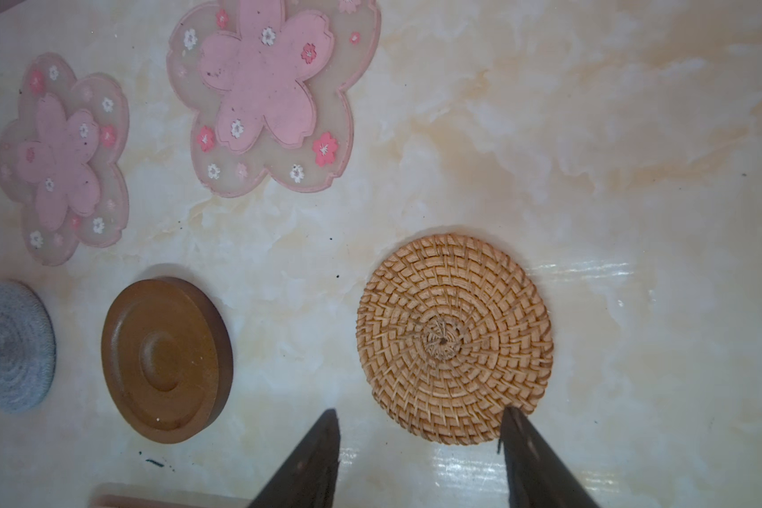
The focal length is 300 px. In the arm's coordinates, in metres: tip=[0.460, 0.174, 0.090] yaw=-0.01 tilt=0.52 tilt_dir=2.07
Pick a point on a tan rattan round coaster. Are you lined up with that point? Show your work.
Tan rattan round coaster: pixel (452, 317)
Going straight down, the gripper lands at: (450, 351)
Error right in the picture ≈ 0.001 m
Error up in the picture ≈ 0.018 m
Picture right, in the arm's axes = (cos(yaw), sin(yaw)) = (cos(-0.01), sin(-0.01)) = (1.000, -0.010)
Picture up, in the arm's axes = (-sin(yaw), cos(yaw)) = (0.010, 1.000)
Move = error right * picture right + error up * picture up = 0.001 * (1.000, -0.010) + 0.018 * (0.010, 1.000) = (0.001, 0.018) m
New position = tip + move = (0.460, 0.174) + (0.001, 0.018) = (0.461, 0.192) m
Length of the move = sqrt(0.001^2 + 0.018^2) = 0.018 m
Lined up (within 0.02 m)? 0.018 < 0.02, so yes
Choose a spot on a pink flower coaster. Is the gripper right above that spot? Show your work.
Pink flower coaster: pixel (266, 62)
Going straight down, the gripper lands at: (450, 351)
Error right in the picture ≈ -0.119 m
Error up in the picture ≈ 0.164 m
Picture right, in the arm's axes = (cos(yaw), sin(yaw)) = (cos(-0.01), sin(-0.01)) = (1.000, -0.010)
Picture up, in the arm's axes = (-sin(yaw), cos(yaw)) = (0.010, 1.000)
Move = error right * picture right + error up * picture up = -0.119 * (1.000, -0.010) + 0.164 * (0.010, 1.000) = (-0.117, 0.165) m
New position = tip + move = (0.460, 0.174) + (-0.117, 0.165) = (0.343, 0.339) m
Length of the move = sqrt((-0.117)^2 + 0.165^2) = 0.202 m
Lined up (within 0.02 m)? 0.202 >= 0.02, so no
